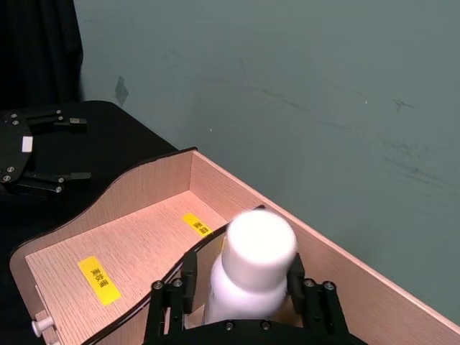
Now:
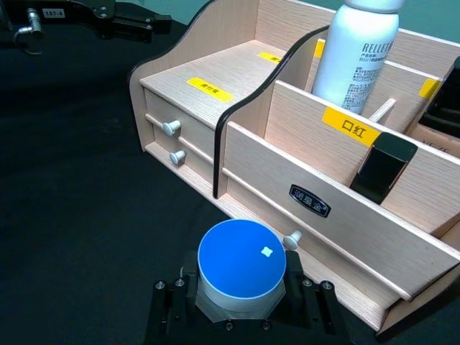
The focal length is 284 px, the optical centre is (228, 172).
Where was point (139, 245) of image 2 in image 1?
out of view
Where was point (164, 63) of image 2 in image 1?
[62, 234]
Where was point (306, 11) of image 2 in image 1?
[231, 184]
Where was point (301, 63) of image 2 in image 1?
[202, 264]
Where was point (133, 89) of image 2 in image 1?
[15, 265]
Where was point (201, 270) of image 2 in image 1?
out of view
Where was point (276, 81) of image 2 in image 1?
hidden
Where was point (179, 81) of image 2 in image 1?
[69, 262]
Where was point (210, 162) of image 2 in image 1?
out of view
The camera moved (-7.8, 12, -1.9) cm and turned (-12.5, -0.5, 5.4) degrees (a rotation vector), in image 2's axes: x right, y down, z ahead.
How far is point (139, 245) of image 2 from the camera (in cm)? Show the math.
In image 1: out of view, so can't triangulate
Depth by eye ≈ 23.1 cm
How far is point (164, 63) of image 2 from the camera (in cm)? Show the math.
In image 1: (62, 234)
Lens distortion: small
Corrected for the turn = (62, 234) rotated by (12.5, 0.5, -5.4) degrees = (73, 186)
Shift in y = 186 - 63 = 123 px
Pixels from centre = 186 - 172 = 14 px
Depth = (focal length × move down - pixels from centre × move ahead) / shift = (284 × 12 - 14 × (-1.9)) / 123 = (3408 - (-26.6)) / 123 = 3434.6 / 123 = 27.9 cm
